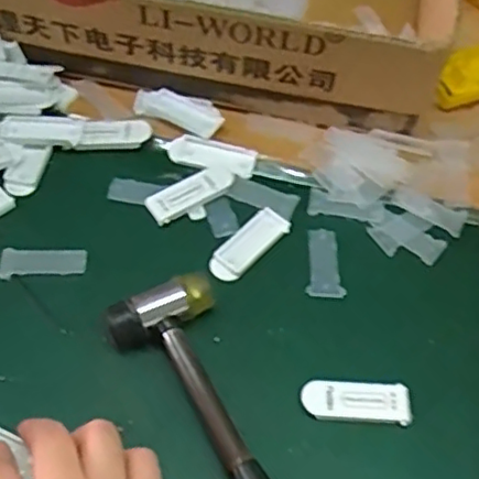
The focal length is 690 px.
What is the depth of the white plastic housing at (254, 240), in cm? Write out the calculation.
Edges: (214, 276), (280, 215)
Actual size ≈ 5.5 cm
Size in pixels = √((280 − 214)² + (276 − 215)²) = 90 px
Distance = focal length × actual size / size in pixels = 690 × 5.5 / 90 = 42.2 cm
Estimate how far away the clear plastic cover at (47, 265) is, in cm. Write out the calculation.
Edges: (0, 263), (86, 263)
Actual size ≈ 5.1 cm
Size in pixels = 86 − 0 = 86 px
Distance = focal length × actual size / size in pixels = 690 × 5.1 / 86 = 40.9 cm
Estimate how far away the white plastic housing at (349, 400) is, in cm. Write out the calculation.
Edges: (300, 400), (410, 405)
Actual size ≈ 5.9 cm
Size in pixels = √((410 − 300)² + (405 − 400)²) = 110 px
Distance = focal length × actual size / size in pixels = 690 × 5.9 / 110 = 37.0 cm
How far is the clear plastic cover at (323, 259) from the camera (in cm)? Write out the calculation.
Edges: (328, 230), (325, 298)
Actual size ≈ 4.2 cm
Size in pixels = √((328 − 325)² + (298 − 230)²) = 68 px
Distance = focal length × actual size / size in pixels = 690 × 4.2 / 68 = 42.6 cm
